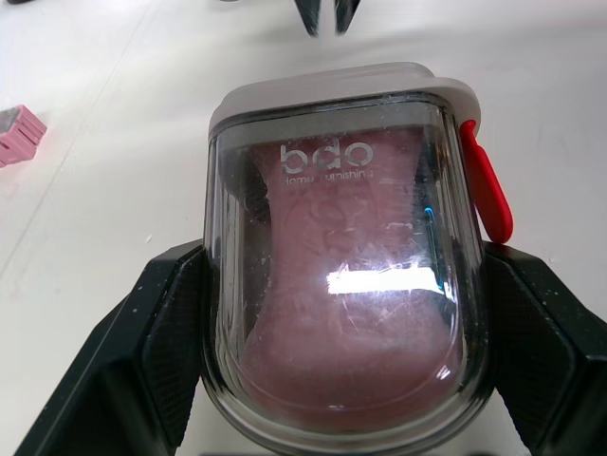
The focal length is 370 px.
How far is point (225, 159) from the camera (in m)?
0.094
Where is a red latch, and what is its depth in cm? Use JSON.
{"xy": [491, 206], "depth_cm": 8.9}
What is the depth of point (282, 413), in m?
0.073
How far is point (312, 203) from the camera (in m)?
0.086
